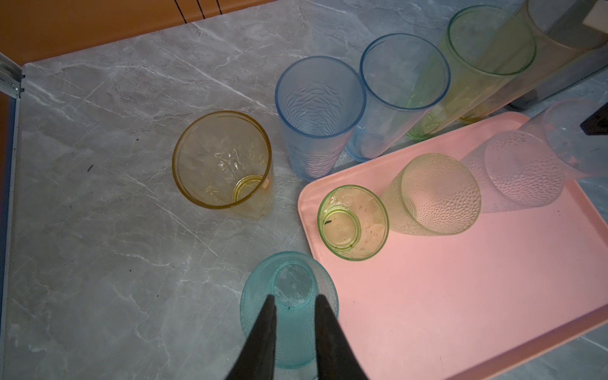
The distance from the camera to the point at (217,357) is 10.1 inches.
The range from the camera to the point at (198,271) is 11.2 inches.
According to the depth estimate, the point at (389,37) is 8.2 inches from the camera.
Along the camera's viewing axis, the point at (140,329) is 10.5 inches out.
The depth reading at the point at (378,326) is 10.3 inches.
